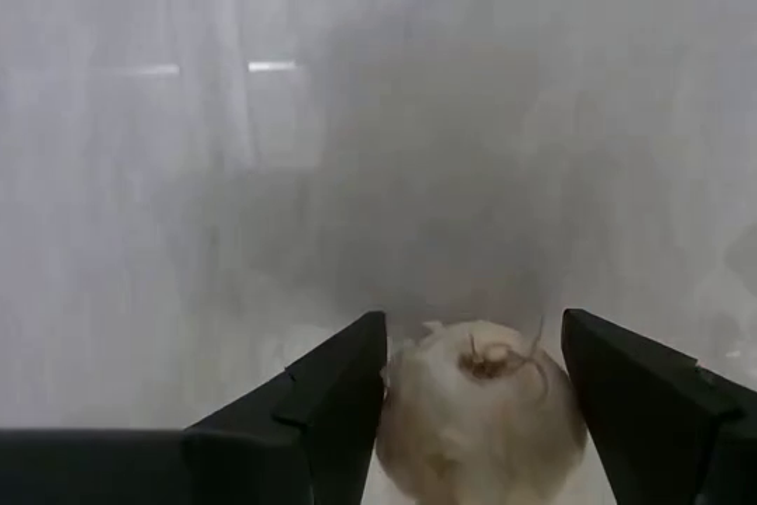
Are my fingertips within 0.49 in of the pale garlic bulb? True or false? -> False.
